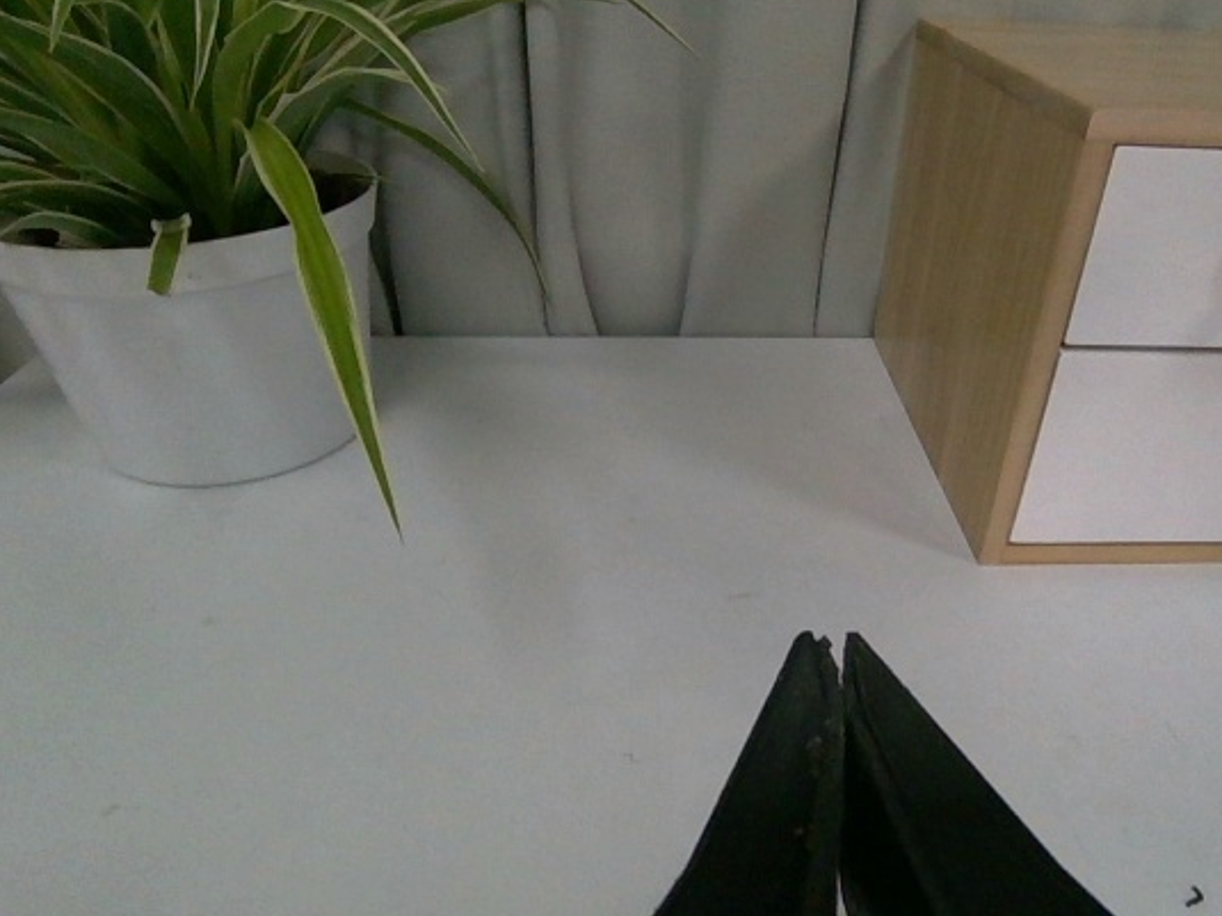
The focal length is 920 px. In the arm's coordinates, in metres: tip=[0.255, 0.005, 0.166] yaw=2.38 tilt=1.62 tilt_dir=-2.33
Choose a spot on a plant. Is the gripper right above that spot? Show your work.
Plant: pixel (193, 330)
Going straight down, the gripper lands: below the picture
Error right in the picture ≈ -0.248 m
Error up in the picture ≈ 0.311 m
Picture right, in the arm's axes = (cos(yaw), sin(yaw)) = (cos(2.38), sin(2.38)) = (-0.724, 0.690)
Picture up, in the arm's axes = (-sin(yaw), cos(yaw)) = (-0.690, -0.724)
Move = error right · picture right + error up · picture up = -0.248 · (-0.724, 0.690) + 0.311 · (-0.690, -0.724) = (-0.035, -0.396) m
New position = tip + move = (0.255, 0.005) + (-0.035, -0.396) = (0.220, -0.391) m
Length of the move = √((-0.035)² + (-0.396)²) = 0.398 m
Lined up (within 0.02 m)? 0.398 ≥ 0.02, so no
